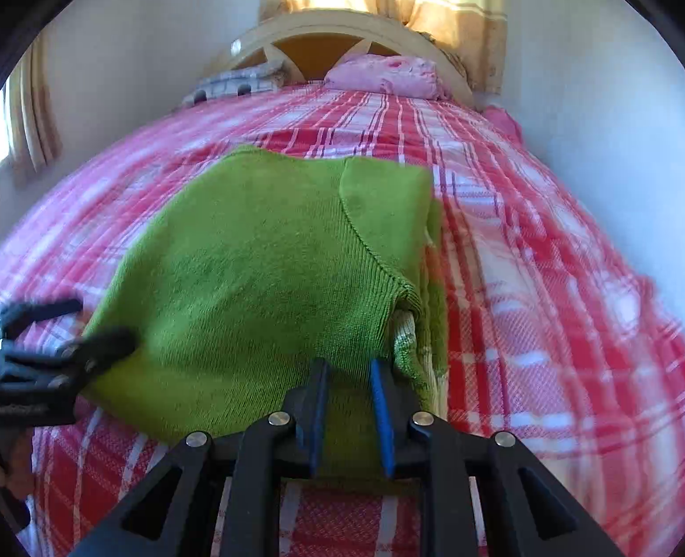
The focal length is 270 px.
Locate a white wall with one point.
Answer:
[610, 139]

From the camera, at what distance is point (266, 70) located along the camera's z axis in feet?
3.693

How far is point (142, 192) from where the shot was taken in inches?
11.61

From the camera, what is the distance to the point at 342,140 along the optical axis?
37.2cm

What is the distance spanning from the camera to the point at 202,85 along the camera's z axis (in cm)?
112.9

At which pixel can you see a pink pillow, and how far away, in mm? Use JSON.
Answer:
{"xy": [384, 76], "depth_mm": 945}

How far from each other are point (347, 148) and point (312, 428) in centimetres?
35.8

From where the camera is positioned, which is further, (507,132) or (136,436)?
(507,132)

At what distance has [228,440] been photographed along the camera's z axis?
66 millimetres

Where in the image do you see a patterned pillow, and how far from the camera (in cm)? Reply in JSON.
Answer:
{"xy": [239, 83], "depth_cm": 111.4}

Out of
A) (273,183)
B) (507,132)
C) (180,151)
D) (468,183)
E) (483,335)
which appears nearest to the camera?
(483,335)

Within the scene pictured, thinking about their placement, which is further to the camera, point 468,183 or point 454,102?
point 454,102

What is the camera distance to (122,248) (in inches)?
7.63

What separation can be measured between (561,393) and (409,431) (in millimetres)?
106

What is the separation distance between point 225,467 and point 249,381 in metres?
0.047

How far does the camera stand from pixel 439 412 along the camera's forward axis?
0.103 metres

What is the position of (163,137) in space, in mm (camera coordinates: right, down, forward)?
(-501, -408, 567)

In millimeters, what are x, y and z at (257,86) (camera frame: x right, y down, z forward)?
(-443, -1019, 1119)

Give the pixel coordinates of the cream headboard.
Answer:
[344, 27]

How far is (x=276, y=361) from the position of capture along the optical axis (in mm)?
108

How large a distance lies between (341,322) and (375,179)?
123mm
